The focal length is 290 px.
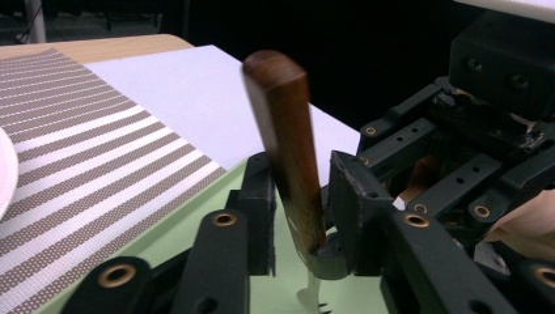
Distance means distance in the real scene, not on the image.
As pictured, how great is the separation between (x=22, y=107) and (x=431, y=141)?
1.121 ft

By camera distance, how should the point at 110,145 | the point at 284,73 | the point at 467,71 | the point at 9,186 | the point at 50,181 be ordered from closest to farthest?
the point at 284,73 → the point at 467,71 → the point at 9,186 → the point at 50,181 → the point at 110,145

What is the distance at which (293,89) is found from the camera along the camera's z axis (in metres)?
0.07

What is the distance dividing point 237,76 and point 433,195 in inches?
16.74

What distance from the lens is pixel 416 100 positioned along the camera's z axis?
0.517 ft

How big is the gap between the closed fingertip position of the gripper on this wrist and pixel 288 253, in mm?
156

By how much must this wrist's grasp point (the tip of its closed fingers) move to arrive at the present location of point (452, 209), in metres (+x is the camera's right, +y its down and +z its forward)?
(0.063, 0.014, 0.003)

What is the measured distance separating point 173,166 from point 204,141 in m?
0.06

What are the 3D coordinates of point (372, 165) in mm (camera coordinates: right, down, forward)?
(46, 4, 139)

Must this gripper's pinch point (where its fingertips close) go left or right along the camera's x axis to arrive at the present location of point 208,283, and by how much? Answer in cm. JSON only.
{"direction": "left", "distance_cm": 2.2}

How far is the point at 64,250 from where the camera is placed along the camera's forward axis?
0.19 meters

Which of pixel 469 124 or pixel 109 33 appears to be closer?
pixel 469 124

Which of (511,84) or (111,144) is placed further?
(111,144)

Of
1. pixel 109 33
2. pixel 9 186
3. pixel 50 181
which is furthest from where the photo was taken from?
pixel 109 33

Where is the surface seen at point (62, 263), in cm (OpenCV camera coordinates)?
(-13.8, 6.8, 18.0)

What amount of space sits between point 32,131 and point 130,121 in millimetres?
82

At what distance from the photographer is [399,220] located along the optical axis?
0.07 metres

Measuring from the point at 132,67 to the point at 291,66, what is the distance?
39.3 cm

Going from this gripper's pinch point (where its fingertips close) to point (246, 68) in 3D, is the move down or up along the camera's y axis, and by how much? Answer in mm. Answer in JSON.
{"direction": "up", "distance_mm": 29}

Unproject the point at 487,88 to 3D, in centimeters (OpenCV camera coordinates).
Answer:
(9.8, -3.2, 13.2)

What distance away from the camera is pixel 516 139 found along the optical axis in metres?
0.12

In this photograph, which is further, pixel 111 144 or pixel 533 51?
pixel 111 144

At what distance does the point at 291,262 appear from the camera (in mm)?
243

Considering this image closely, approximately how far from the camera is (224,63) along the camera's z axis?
1.677 feet

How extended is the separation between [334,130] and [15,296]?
41.1 centimetres

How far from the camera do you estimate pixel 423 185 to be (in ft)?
0.57

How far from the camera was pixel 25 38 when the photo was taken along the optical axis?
1620 mm
